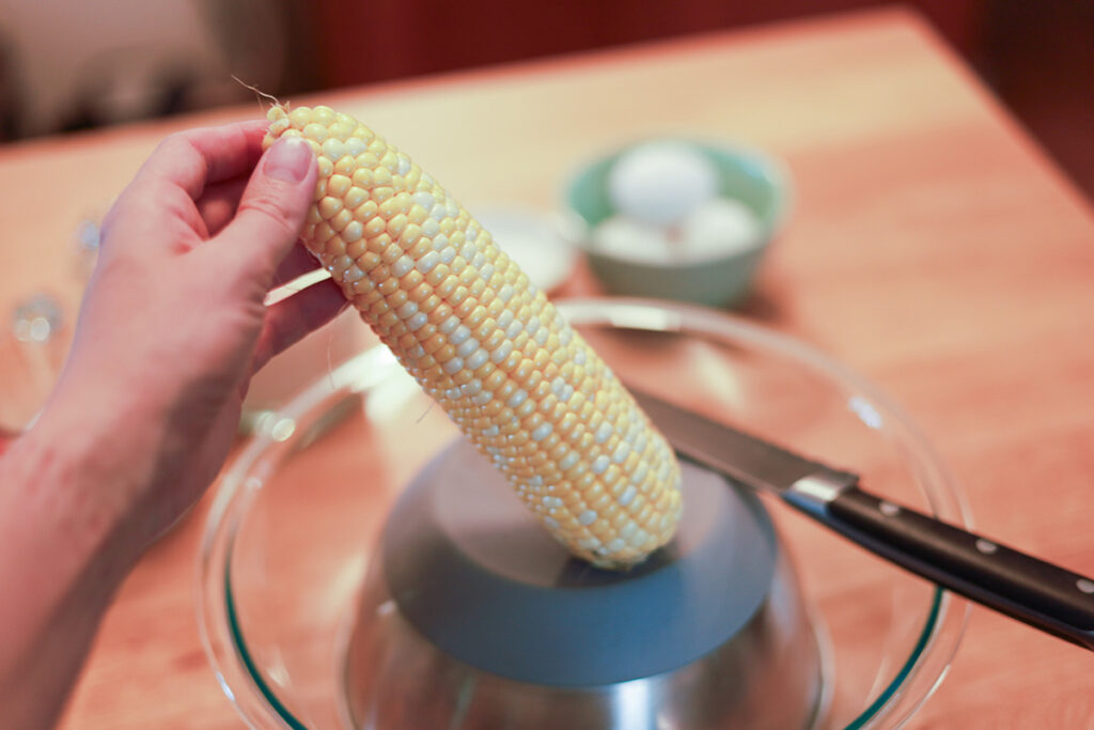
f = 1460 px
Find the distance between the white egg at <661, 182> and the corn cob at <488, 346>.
28.5 centimetres.
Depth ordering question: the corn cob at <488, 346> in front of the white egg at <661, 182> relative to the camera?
Yes.
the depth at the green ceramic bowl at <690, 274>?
69.4 centimetres.
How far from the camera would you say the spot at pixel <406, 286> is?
45.0 centimetres.
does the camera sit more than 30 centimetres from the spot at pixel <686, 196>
Yes.
